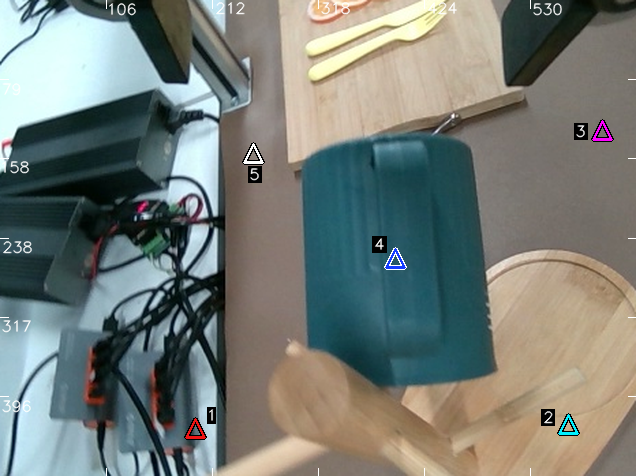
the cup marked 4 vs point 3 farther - point 3
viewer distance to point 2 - 35.9 cm
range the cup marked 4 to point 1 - 36.9 cm
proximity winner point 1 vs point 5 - point 1
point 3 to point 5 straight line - 35.1 cm
